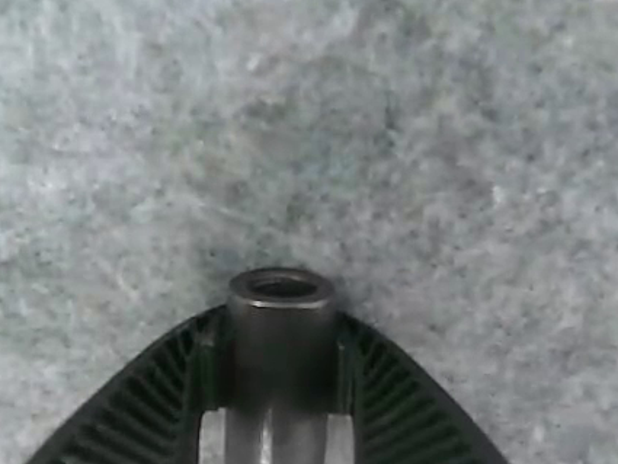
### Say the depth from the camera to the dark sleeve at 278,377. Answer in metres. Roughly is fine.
Estimated at 0.11 metres.

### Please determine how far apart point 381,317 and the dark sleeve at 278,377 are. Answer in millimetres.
Close to 24 millimetres.

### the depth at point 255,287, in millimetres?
Depth: 113 millimetres.

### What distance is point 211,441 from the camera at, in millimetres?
The camera is 129 millimetres from point 211,441.

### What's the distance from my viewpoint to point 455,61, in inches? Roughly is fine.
Approximately 4 inches.

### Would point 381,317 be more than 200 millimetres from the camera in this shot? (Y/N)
N

